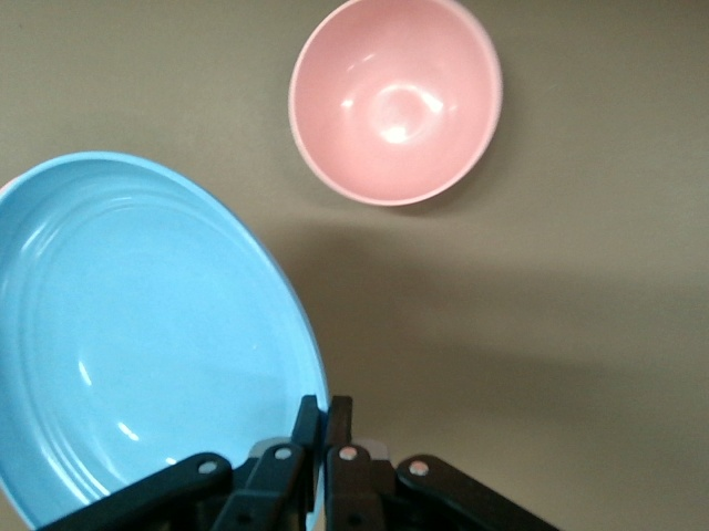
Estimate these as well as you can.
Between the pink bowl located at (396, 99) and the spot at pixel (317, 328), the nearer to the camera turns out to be the pink bowl located at (396, 99).
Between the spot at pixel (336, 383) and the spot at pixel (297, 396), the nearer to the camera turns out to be the spot at pixel (297, 396).
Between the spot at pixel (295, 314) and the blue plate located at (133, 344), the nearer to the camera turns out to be the spot at pixel (295, 314).
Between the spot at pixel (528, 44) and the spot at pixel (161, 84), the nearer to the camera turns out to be the spot at pixel (528, 44).
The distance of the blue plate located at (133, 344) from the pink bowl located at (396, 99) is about 0.242 m.
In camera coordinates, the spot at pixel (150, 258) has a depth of 0.166 m.
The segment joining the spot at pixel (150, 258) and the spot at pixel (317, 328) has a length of 0.210 m.
